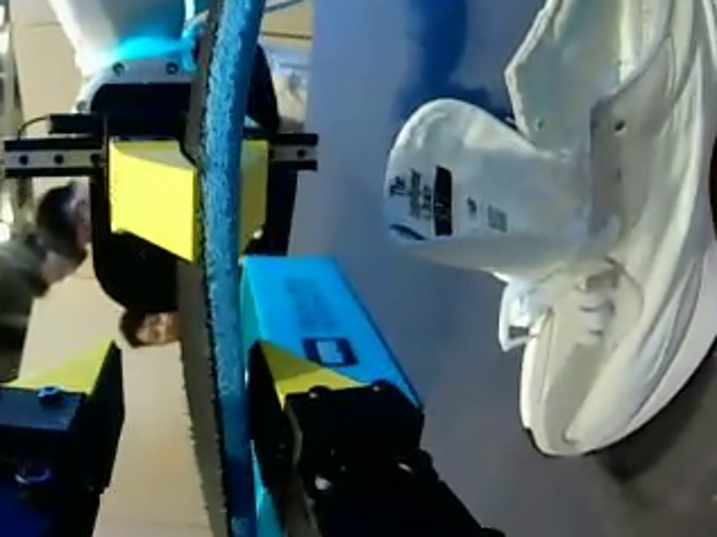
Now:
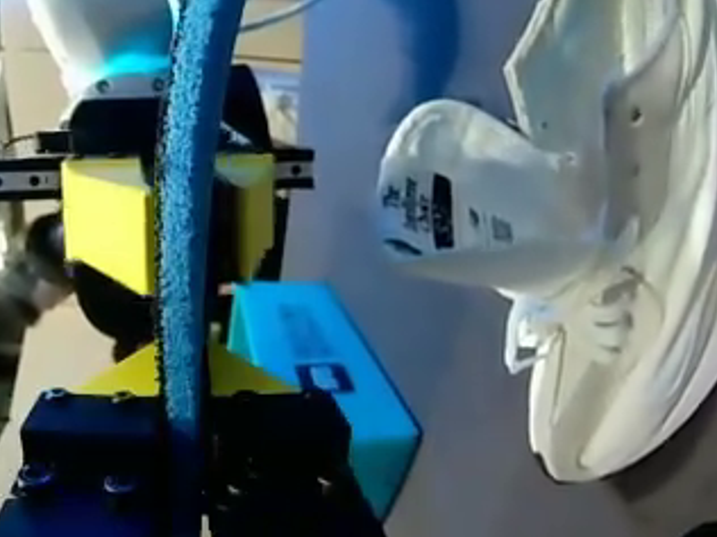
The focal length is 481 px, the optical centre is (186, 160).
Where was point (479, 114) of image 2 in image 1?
[481, 113]
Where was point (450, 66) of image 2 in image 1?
[458, 52]
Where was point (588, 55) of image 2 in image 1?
[586, 61]
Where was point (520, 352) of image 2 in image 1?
[513, 331]
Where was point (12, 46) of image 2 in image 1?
[22, 21]
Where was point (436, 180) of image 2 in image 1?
[439, 172]
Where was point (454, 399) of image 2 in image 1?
[453, 375]
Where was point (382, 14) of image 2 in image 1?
out of view
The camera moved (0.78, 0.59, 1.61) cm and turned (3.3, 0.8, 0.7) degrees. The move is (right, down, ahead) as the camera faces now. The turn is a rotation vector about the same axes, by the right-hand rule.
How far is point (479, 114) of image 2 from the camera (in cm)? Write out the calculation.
In image 1: (481, 113)
Lens distortion: too large to triangulate
Depth ≈ 14.4 cm
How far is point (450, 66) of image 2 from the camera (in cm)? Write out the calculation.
In image 1: (458, 52)
Lens distortion: too large to triangulate
Depth ≈ 37.1 cm
